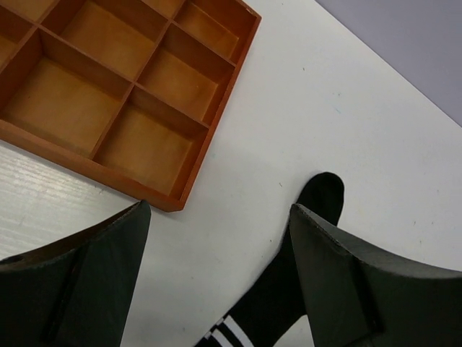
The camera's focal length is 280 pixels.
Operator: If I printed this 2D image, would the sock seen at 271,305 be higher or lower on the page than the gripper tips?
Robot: lower
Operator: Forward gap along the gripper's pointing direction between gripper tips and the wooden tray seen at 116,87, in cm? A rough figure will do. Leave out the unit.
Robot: 16
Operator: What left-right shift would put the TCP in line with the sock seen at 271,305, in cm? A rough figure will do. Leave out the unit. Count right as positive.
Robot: +6
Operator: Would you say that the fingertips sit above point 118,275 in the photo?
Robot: yes
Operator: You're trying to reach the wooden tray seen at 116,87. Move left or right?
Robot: left
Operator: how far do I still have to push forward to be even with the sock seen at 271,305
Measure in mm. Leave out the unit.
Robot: 15
